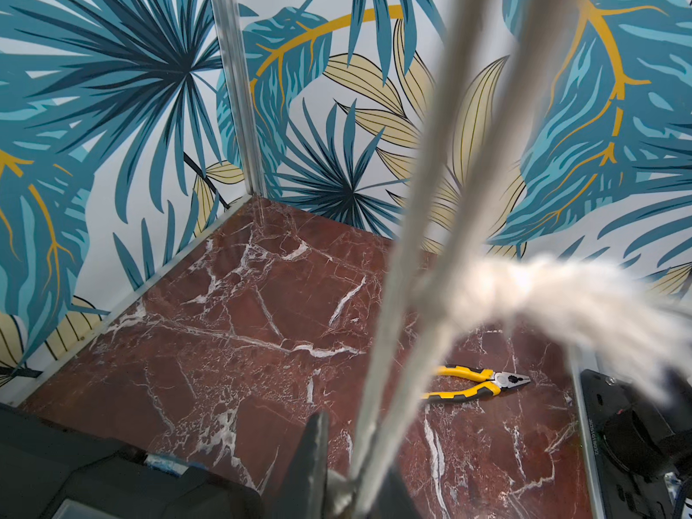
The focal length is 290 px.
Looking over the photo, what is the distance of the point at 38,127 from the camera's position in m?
0.351

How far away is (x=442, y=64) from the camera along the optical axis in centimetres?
37.3

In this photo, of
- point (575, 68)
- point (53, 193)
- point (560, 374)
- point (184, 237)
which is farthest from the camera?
point (184, 237)

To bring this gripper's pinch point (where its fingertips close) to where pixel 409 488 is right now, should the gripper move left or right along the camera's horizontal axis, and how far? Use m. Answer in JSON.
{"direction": "right", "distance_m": 0.077}

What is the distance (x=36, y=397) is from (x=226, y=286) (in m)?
0.280

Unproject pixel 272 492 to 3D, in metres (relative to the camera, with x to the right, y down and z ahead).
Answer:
(-0.086, 0.255, 0.337)

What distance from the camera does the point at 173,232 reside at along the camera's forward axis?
23.11 inches

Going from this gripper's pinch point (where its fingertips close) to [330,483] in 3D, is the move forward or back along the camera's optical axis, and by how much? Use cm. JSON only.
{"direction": "back", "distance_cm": 2.1}

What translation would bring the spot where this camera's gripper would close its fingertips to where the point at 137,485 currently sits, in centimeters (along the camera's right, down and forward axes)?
(-13.9, 9.2, 9.7)

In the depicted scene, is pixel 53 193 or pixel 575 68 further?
pixel 575 68

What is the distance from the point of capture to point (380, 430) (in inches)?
3.25

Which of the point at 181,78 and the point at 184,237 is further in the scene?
the point at 184,237

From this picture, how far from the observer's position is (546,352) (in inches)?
19.37

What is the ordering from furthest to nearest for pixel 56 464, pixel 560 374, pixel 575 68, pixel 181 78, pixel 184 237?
pixel 184 237
pixel 181 78
pixel 560 374
pixel 575 68
pixel 56 464

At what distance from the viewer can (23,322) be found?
0.389m

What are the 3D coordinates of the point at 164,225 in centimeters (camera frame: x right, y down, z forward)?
(-35.6, -6.3, 56.3)

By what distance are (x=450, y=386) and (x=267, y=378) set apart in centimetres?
27.3

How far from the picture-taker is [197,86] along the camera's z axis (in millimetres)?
549

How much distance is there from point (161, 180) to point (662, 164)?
2.727 feet

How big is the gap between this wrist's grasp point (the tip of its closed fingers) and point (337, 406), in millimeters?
343

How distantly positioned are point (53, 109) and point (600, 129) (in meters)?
0.770

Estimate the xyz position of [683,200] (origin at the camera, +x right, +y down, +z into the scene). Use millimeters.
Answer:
(536, -88, 471)

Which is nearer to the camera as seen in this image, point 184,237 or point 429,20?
point 429,20

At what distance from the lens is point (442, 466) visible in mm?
370

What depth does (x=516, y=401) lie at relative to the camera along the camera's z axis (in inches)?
17.05

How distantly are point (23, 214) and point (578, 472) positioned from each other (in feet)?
2.534

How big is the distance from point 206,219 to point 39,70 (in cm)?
35.3
